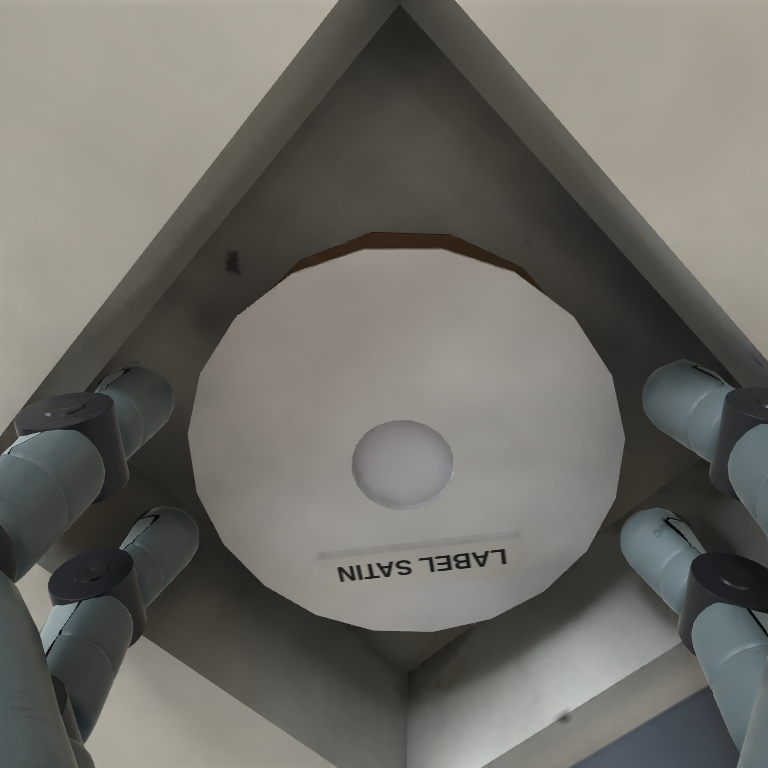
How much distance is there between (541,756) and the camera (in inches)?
5.64

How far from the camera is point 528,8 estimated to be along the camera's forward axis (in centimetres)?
8.5

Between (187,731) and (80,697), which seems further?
(187,731)

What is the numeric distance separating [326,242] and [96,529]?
0.092 metres

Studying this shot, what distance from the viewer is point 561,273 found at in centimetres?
14.4

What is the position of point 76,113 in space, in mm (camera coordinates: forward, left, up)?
(93, 49, 43)

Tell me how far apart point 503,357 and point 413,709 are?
0.401 feet

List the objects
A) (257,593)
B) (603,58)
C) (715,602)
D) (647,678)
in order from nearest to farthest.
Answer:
(603,58), (715,602), (647,678), (257,593)

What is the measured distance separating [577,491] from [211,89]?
0.361ft

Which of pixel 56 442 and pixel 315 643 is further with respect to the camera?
pixel 315 643

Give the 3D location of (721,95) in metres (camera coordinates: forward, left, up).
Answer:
(0.088, -0.051, 0.044)

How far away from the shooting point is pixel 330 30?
0.094m

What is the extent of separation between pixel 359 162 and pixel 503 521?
9.1 centimetres

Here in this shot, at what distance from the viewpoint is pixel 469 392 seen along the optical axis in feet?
0.415

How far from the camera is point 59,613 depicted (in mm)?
111

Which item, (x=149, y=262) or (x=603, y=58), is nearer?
(x=603, y=58)

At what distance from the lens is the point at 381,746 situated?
0.164 metres

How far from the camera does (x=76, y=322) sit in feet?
0.349

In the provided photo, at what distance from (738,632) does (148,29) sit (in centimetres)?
13.8

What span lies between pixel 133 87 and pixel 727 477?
0.118m

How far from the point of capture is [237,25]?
88 millimetres

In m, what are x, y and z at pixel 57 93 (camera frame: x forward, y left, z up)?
(0.092, 0.052, 0.046)

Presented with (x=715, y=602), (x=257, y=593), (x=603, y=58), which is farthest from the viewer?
(x=257, y=593)
